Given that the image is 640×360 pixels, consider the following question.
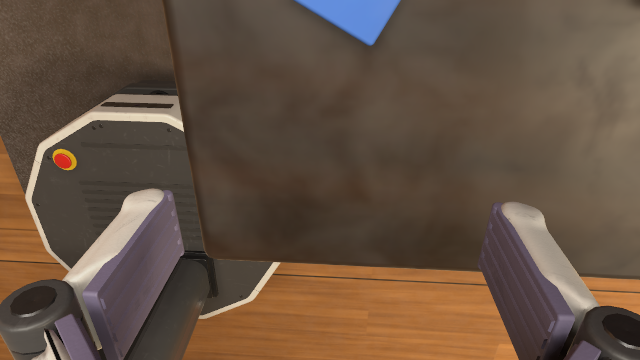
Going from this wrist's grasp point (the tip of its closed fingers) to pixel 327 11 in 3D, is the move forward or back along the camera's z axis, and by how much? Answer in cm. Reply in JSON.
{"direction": "forward", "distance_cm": 3.1}

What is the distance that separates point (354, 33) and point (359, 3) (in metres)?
0.01

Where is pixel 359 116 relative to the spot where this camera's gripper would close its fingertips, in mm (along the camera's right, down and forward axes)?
(15, -44, 58)

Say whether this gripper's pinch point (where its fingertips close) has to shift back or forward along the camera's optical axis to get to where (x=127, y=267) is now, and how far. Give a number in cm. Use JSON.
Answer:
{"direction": "back", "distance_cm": 3.0}

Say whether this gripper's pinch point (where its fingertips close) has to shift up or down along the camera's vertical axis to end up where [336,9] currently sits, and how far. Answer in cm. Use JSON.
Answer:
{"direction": "up", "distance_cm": 8.1}

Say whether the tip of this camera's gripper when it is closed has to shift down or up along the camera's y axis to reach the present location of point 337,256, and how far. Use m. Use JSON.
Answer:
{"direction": "down", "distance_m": 0.028}

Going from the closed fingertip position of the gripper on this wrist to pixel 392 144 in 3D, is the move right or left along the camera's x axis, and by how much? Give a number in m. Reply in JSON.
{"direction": "right", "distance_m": 0.031}

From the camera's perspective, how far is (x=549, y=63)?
0.579 feet

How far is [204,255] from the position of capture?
0.95 metres

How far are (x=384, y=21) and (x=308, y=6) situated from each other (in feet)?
0.10

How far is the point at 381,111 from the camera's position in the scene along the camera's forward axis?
192mm

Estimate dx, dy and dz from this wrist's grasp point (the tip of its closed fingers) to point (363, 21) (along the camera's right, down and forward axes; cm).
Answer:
(1.4, -7.7, 3.2)

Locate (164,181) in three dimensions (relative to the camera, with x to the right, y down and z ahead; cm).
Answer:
(-31.7, 0.3, 86.8)

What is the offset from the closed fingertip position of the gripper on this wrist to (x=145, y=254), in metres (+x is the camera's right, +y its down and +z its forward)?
(-0.050, 0.006, -0.020)

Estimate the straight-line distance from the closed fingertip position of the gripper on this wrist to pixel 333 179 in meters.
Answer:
0.08

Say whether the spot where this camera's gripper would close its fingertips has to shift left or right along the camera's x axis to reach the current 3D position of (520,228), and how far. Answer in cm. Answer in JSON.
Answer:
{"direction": "right", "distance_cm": 5.1}

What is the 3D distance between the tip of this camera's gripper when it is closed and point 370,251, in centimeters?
10.4

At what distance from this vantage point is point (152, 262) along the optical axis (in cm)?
12.0

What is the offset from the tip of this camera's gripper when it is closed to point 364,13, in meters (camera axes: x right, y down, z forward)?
(0.014, -0.080, 0.031)

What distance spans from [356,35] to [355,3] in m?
0.01
